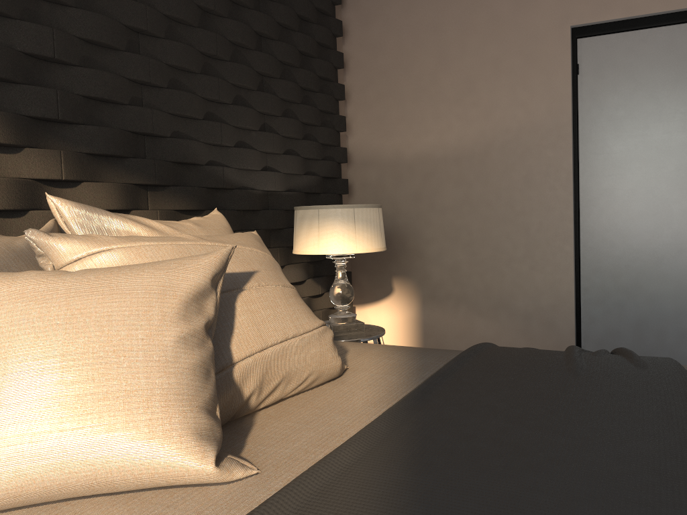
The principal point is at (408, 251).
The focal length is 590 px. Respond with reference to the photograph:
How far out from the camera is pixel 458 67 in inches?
143

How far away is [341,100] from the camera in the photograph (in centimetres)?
376

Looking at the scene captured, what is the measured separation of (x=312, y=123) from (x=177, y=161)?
1119 millimetres

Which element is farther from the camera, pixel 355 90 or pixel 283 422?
pixel 355 90

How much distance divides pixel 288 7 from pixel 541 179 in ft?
5.60

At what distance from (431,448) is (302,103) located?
2.72 m

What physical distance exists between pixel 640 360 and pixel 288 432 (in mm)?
991

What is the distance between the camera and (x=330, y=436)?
115 centimetres

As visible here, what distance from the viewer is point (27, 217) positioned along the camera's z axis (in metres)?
1.88

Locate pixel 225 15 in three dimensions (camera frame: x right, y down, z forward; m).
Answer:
(-0.85, -1.10, 2.74)

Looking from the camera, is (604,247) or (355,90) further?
(355,90)

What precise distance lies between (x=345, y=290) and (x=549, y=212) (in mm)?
1338

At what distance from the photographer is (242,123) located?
2.83 m

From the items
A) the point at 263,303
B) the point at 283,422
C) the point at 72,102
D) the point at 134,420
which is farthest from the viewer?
the point at 72,102

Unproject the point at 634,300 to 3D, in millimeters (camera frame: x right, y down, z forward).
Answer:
(1285, 279, 3357)

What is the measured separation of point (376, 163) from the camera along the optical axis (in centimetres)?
389

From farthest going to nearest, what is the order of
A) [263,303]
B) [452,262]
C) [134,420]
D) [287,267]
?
1. [452,262]
2. [287,267]
3. [263,303]
4. [134,420]

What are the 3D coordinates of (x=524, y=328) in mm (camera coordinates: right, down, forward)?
(700, 467, 3568)

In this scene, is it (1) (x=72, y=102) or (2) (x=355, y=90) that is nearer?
(1) (x=72, y=102)

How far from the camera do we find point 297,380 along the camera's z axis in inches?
54.0

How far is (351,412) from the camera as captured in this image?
4.23 ft

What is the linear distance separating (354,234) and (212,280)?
63.6 inches

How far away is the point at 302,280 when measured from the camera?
329 cm
